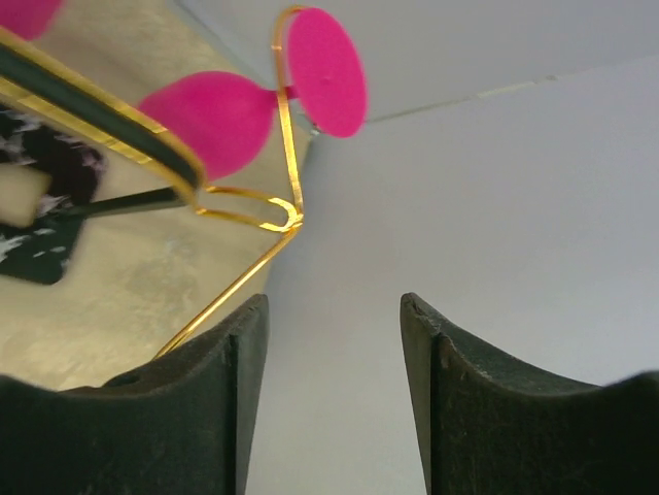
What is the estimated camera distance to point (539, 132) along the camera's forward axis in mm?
460

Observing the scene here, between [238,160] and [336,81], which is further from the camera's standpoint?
[238,160]

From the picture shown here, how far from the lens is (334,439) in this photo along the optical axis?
46.3 cm

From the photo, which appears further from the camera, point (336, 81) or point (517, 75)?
point (517, 75)

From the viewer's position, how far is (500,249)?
1.434ft

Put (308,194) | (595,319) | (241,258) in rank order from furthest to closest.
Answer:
1. (308,194)
2. (241,258)
3. (595,319)

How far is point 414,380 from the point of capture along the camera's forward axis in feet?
0.398

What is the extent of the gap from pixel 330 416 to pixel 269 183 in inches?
12.86

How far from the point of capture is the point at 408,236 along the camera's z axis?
0.514m

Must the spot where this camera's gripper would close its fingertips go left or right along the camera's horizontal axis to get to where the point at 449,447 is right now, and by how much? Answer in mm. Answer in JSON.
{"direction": "right", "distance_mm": 25}

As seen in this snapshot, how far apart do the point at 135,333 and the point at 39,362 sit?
0.090 meters

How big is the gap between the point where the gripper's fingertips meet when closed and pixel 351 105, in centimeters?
15.1

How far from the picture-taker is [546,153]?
44.6 cm

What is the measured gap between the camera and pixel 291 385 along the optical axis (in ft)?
1.718

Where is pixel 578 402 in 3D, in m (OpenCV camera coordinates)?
(0.027, 0.016, 0.044)

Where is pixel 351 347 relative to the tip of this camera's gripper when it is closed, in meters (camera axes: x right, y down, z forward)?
(0.020, 0.100, 0.348)

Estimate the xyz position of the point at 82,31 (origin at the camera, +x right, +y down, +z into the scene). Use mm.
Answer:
(-253, -221, 398)

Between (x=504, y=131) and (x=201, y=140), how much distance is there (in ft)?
1.214

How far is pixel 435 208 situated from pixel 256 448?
1.241ft

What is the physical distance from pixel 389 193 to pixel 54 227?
38.9 centimetres

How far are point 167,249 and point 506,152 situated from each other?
0.415m

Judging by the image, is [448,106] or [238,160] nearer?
[238,160]

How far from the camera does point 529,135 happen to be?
0.466 meters

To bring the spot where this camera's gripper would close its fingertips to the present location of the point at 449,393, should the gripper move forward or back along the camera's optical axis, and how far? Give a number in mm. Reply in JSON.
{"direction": "back", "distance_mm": 65}

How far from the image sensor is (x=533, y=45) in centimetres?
44.3

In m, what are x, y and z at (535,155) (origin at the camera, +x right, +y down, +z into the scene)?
(0.225, -0.110, 0.453)

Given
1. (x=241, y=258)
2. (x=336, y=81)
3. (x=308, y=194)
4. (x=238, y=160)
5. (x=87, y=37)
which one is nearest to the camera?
(x=336, y=81)
